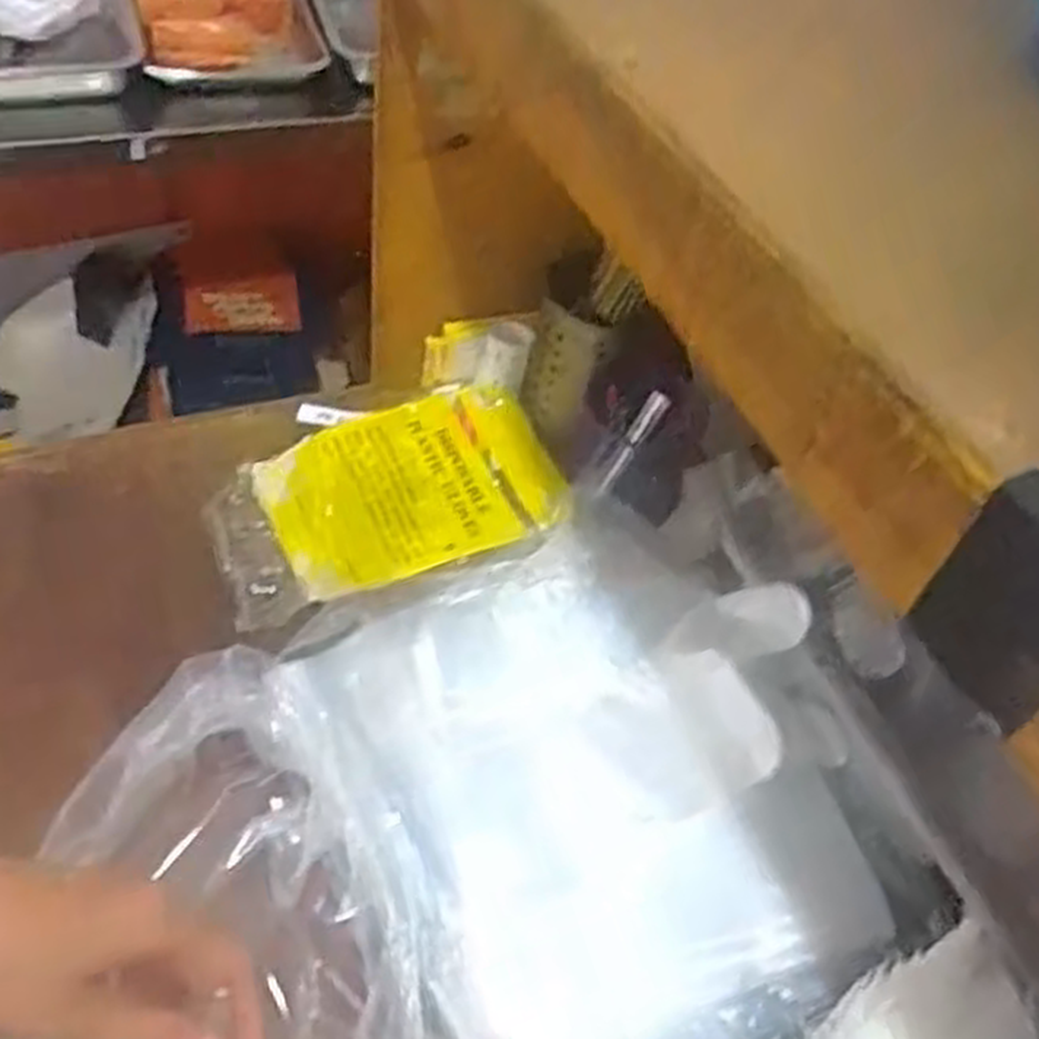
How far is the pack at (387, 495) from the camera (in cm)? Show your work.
Opposite edges: (215, 555), (541, 440)
Actual size ≈ 24.8 cm
Apparent size = √((541 − 215)² + (555 − 440)²) = 346 px
Focal length ≈ 1070 px
Depth = focal length × actual size / apparent size = 1070 × 24.8 / 346 = 76.7 cm
